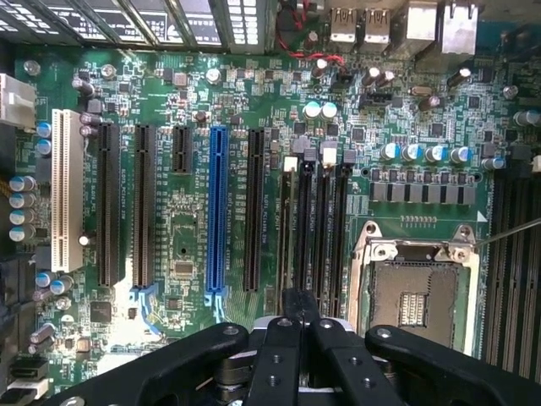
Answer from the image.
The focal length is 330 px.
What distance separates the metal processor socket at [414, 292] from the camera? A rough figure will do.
0.19 m.

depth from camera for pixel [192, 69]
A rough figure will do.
0.18 m.

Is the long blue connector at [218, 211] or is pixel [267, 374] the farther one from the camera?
The long blue connector at [218, 211].

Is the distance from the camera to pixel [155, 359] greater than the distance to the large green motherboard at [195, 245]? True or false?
False.

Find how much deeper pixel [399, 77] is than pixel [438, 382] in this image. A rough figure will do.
0.10 m.

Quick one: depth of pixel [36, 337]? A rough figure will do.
0.18 m.

